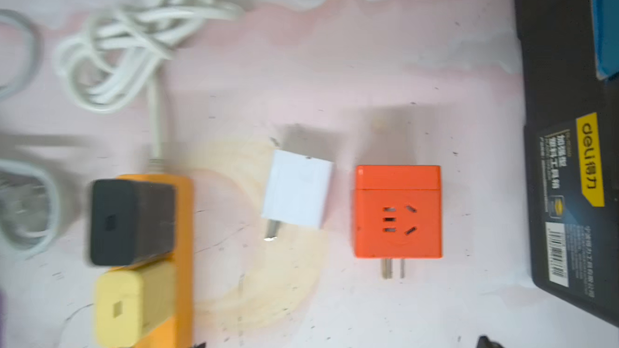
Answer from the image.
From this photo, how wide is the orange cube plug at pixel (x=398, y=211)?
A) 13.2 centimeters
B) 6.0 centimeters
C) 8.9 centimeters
B

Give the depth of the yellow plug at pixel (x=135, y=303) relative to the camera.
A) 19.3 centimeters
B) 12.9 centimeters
A

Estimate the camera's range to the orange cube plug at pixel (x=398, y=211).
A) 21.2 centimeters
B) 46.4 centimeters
A

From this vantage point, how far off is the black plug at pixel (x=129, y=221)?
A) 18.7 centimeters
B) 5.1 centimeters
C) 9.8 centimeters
A

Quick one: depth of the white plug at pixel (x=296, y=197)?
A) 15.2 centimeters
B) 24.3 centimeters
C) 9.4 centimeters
B

